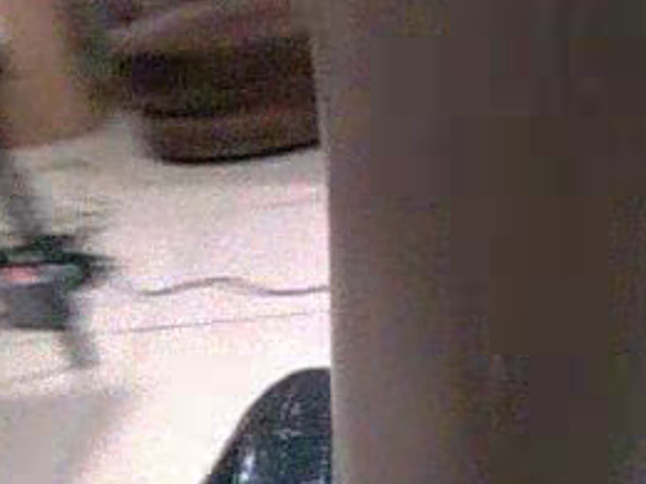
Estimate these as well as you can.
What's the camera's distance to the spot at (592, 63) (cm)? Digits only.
5
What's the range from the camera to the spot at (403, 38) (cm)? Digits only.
6
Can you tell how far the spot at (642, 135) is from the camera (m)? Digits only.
0.05
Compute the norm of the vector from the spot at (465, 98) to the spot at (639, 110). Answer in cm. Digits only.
1
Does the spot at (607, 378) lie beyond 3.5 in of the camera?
No
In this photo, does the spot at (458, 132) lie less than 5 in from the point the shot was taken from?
Yes
